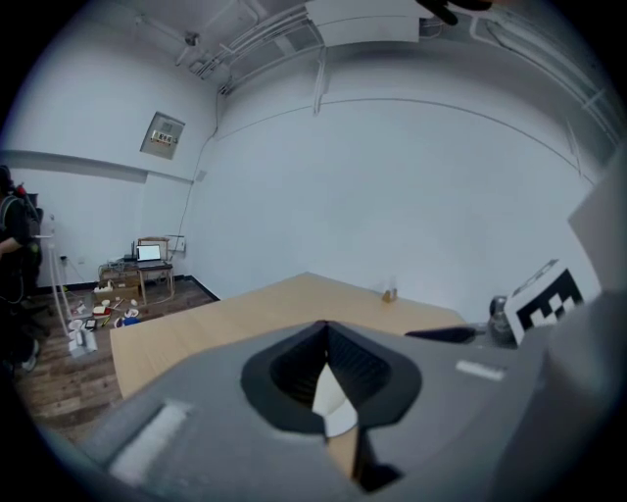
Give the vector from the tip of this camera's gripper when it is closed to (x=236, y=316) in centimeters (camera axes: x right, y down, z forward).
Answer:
(-24.4, 14.1, 27.0)

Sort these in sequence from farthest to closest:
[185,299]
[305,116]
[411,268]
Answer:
1. [185,299]
2. [305,116]
3. [411,268]

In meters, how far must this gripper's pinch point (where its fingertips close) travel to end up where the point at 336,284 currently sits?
0.714

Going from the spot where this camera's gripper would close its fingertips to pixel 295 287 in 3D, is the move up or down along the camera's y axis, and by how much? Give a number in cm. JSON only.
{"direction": "down", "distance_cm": 12.5}

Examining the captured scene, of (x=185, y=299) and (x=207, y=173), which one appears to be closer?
(x=185, y=299)

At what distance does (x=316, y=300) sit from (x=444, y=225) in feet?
2.506

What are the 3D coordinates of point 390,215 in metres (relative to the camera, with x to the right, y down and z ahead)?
(0.403, -0.191, 0.760)

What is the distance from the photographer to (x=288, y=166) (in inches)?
39.71

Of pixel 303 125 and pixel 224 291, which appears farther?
pixel 224 291

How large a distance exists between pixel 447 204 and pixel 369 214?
443 millimetres

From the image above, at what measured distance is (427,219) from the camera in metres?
0.680

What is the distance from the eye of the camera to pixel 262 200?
3.627 feet

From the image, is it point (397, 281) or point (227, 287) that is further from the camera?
point (227, 287)

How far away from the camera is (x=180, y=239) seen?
1466 mm

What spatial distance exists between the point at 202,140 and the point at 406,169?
234.1 cm

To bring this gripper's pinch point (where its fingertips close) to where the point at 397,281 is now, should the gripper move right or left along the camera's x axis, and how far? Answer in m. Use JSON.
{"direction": "right", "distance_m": 0.432}

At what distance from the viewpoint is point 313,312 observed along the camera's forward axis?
0.495 meters

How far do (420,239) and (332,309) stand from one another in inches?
23.32

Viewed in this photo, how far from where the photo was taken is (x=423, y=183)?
0.678m

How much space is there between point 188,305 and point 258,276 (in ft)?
3.081

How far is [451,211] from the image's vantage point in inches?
24.62

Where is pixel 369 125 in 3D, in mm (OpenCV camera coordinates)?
(343, -819, 771)

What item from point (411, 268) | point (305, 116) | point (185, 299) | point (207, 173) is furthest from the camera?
point (207, 173)

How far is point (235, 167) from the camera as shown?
124.6cm

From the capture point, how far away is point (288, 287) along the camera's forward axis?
66.1 centimetres

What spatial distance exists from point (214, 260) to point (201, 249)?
0.312 metres

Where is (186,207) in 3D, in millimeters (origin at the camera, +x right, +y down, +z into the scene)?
(-1709, -554, 1523)
